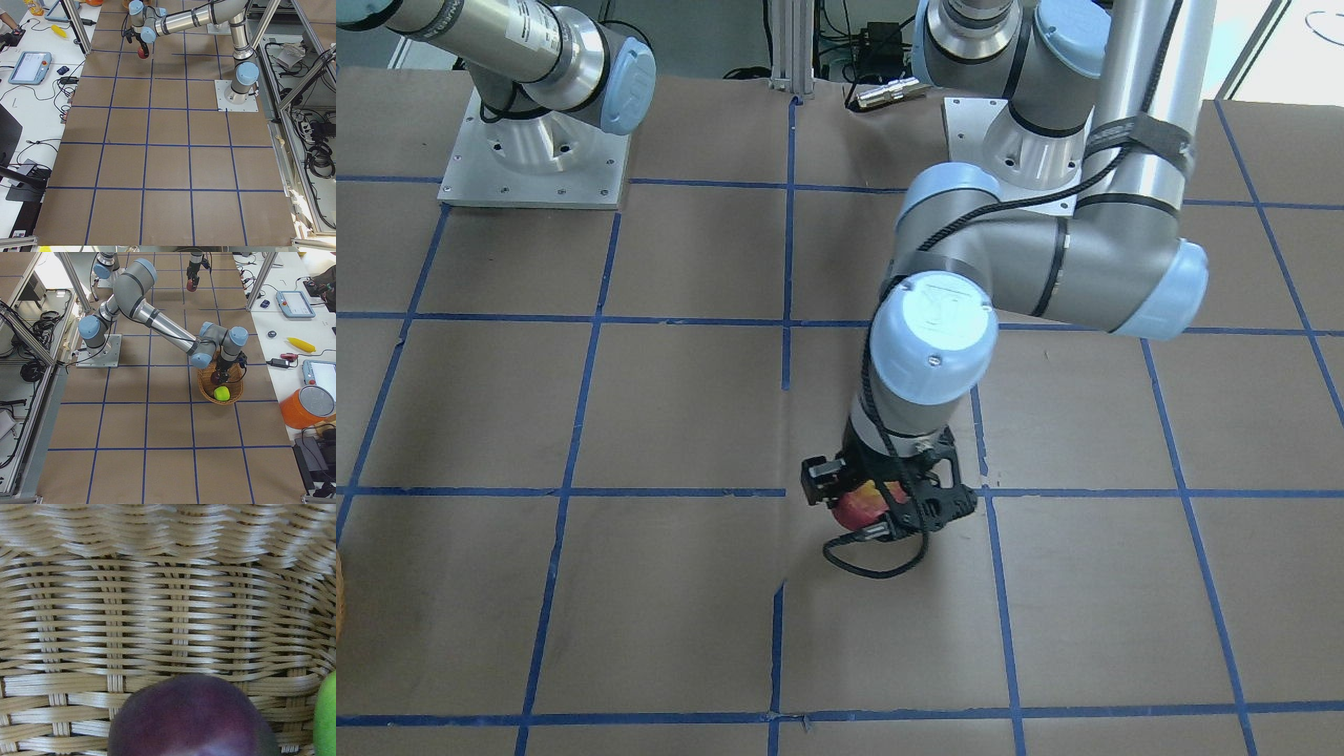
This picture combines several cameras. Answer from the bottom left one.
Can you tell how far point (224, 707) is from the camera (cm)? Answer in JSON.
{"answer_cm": 14.1}

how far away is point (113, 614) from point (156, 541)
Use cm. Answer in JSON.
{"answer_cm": 4.2}

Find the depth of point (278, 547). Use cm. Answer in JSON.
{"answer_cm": 18.2}

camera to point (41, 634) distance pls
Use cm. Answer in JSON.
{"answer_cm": 18.5}

